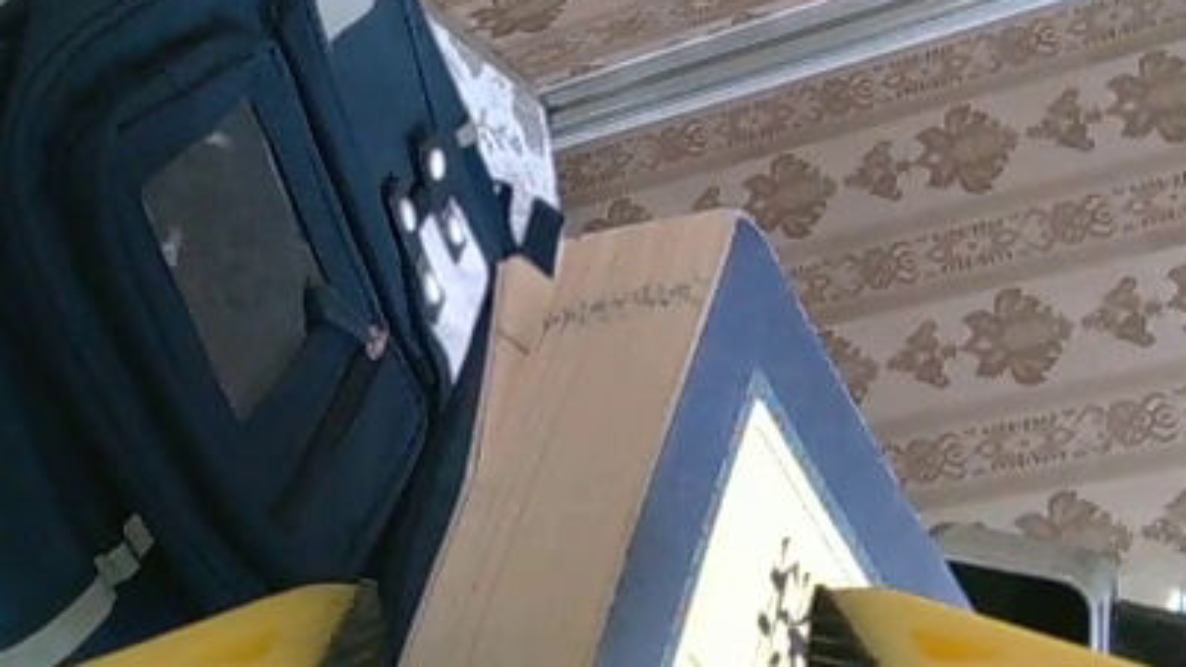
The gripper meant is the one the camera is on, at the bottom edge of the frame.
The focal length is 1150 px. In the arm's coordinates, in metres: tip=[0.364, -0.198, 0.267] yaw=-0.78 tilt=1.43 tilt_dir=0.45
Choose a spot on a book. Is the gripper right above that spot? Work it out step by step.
Book: at (641, 603)
Where the gripper would land: (580, 644)
Offset right in the image ≈ 0.005 m
Offset up in the image ≈ 0.005 m
Image right, in the arm's axes = (cos(yaw), sin(yaw)) = (cos(-0.78), sin(-0.78)) = (0.711, -0.703)
Image up, in the arm's axes = (-sin(yaw), cos(yaw)) = (0.703, 0.711)
Move = offset right × image right + offset up × image up = 0.005 × (0.711, -0.703) + 0.005 × (0.703, 0.711) = (0.007, 0.000) m
New position = tip + move = (0.364, -0.198) + (0.007, 0.000) = (0.371, -0.198) m
Distance to move = √(0.007² + 0.000²) = 0.007 m
Lined up (within 0.02 m)? 0.007 < 0.02, so yes
